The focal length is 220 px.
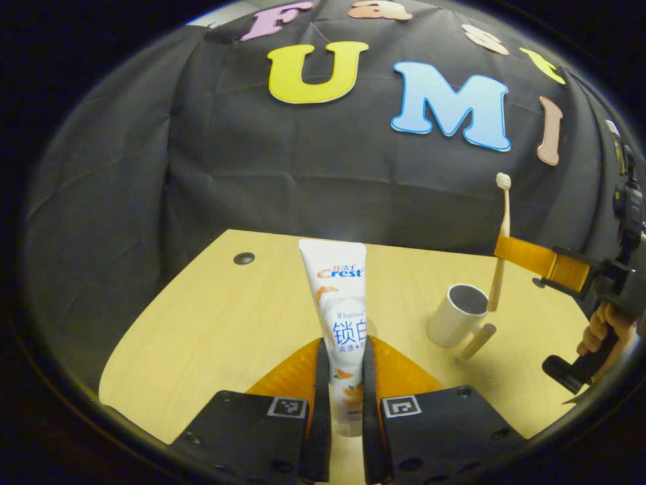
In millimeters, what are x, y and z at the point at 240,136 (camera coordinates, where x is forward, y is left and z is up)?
(691, 322, 458)

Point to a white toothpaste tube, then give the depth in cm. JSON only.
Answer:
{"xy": [338, 303], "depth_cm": 11.6}

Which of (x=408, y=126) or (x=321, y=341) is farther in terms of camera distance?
(x=408, y=126)

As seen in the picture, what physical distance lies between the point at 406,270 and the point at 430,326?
24.6 centimetres

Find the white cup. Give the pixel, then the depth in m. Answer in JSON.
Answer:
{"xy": [457, 315], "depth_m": 0.279}

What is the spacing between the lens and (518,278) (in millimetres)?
492

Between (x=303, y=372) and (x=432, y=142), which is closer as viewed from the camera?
(x=303, y=372)

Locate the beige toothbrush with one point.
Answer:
(496,285)

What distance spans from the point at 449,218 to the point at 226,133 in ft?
3.010

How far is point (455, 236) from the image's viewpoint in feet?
2.237

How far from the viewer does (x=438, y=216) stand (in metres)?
0.667

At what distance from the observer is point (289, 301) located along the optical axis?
0.457 metres

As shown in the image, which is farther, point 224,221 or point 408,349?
point 224,221

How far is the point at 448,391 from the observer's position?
0.190 ft

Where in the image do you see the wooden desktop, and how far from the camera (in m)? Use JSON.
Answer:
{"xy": [223, 316], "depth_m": 0.400}

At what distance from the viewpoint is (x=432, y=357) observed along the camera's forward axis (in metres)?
0.301

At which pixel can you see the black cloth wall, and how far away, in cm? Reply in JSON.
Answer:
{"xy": [311, 168], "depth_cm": 70.4}

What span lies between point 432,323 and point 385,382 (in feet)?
1.086

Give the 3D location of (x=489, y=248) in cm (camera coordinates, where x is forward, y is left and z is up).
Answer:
(65.8, -64.5, -1.9)

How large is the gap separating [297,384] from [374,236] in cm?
72.1

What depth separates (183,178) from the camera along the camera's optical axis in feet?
2.749

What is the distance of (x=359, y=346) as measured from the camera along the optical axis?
110mm
